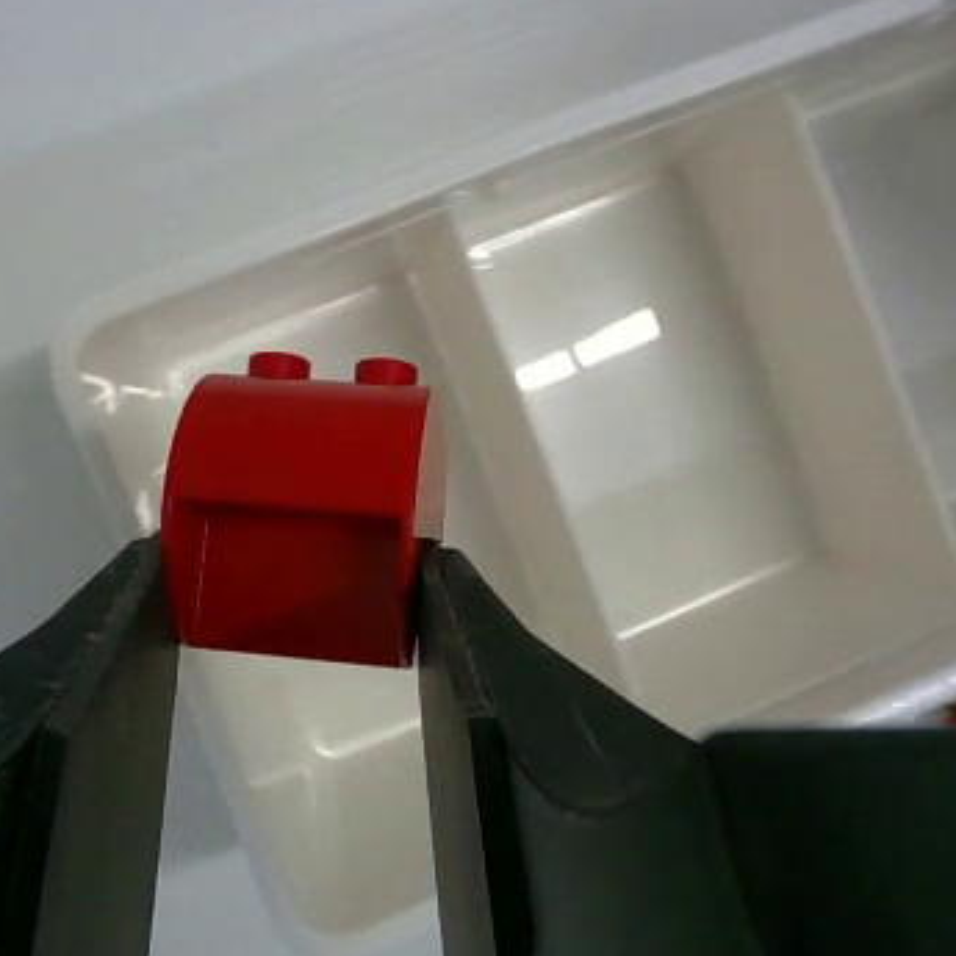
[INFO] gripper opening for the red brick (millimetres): 32
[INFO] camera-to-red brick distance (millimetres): 134
